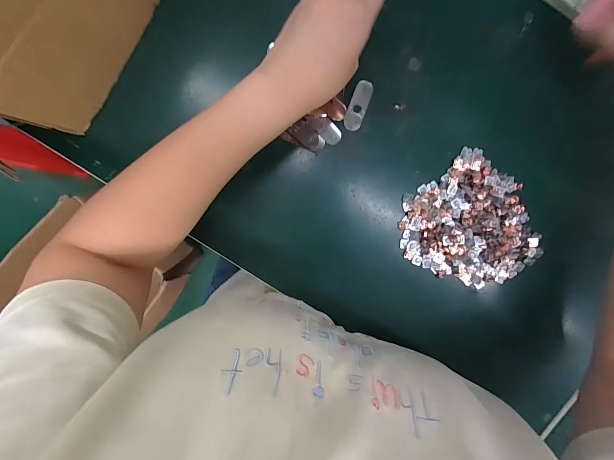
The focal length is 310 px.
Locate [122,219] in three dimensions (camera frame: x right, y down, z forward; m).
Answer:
(-0.141, -0.008, 0.238)

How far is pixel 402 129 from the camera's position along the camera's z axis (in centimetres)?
32.6

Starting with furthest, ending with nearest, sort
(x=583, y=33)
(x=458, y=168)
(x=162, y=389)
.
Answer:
(x=458, y=168) → (x=583, y=33) → (x=162, y=389)

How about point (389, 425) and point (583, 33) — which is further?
point (583, 33)

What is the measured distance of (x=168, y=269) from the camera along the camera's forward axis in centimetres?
76.8

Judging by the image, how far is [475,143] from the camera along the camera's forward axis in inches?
12.80

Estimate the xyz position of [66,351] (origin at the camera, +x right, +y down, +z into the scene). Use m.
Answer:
(-0.139, 0.071, 0.179)

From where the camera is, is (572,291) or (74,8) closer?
(74,8)

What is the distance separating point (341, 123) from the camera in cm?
32.4

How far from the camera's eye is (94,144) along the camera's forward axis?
0.328 m

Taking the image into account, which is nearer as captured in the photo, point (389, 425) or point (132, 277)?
point (389, 425)

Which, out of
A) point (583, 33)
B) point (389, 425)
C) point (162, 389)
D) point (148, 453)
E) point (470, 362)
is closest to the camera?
point (148, 453)

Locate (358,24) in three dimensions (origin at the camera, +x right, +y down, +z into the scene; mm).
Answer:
(38, -150, 227)

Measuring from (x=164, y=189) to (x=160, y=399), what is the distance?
0.144 meters

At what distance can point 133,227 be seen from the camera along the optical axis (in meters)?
0.244

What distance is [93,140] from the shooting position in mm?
327

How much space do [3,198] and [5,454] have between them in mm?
1451

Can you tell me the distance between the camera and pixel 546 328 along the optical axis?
0.369m

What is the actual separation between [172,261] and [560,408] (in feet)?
2.528

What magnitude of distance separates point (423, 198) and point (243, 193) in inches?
7.61

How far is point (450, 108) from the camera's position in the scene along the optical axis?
1.061 feet

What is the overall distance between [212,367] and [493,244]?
297mm

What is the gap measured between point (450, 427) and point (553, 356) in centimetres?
25.0
